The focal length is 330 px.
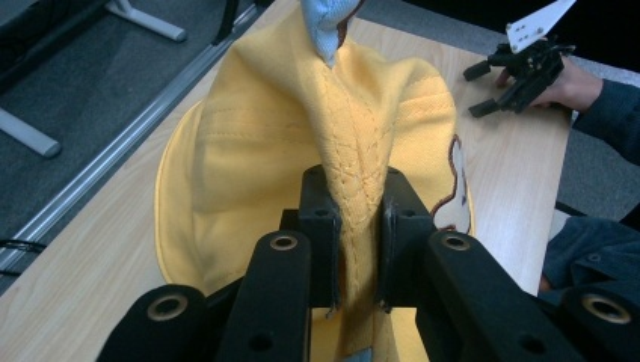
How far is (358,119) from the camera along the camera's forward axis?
0.305 feet

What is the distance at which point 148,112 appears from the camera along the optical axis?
1.36m

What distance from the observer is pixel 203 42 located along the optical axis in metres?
1.56

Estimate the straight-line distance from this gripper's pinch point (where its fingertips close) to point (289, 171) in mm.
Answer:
43

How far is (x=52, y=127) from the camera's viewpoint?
4.381 ft

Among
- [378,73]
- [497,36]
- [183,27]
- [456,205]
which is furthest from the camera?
[183,27]

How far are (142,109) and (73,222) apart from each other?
3.459 feet

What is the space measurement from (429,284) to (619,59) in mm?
1661

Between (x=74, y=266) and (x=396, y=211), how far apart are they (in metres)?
0.50

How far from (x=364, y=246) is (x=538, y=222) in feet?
1.50

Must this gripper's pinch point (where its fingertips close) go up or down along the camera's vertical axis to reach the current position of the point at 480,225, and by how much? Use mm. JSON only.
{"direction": "down", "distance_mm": 53}

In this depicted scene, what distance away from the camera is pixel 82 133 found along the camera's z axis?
1317 mm

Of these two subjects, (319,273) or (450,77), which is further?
(450,77)

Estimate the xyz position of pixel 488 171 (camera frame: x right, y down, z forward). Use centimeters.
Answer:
(24.9, -1.5, 48.4)

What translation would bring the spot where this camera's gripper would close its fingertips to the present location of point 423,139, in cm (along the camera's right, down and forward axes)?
(3.6, -2.6, 3.2)

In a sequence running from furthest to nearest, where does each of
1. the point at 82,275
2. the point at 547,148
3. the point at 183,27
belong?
the point at 183,27 > the point at 547,148 > the point at 82,275

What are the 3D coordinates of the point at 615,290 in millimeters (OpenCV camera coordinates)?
(353, 131, 389)

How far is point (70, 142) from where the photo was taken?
4.254 feet

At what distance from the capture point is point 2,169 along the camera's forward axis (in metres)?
1.24

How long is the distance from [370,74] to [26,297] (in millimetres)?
524

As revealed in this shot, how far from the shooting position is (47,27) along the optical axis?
1607 millimetres

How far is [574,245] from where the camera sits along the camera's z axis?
450 millimetres

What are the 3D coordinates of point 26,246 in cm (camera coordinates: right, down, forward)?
(-96.4, 21.4, 106.7)

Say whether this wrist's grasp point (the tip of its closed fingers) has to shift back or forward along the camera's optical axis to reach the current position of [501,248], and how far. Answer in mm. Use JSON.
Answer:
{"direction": "forward", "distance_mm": 316}

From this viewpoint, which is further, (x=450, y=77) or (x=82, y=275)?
(x=450, y=77)

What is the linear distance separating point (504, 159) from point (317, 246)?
502 mm
